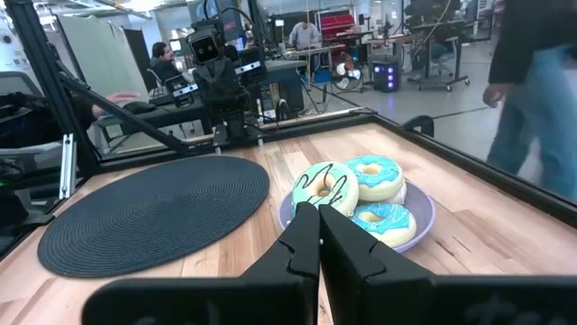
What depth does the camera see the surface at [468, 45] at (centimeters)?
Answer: 325
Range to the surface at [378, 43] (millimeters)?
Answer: 3626
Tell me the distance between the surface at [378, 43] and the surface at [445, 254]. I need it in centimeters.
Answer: 380
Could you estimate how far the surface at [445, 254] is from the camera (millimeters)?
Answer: 316
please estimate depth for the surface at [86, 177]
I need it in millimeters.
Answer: 679
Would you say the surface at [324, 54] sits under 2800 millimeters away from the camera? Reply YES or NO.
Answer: NO
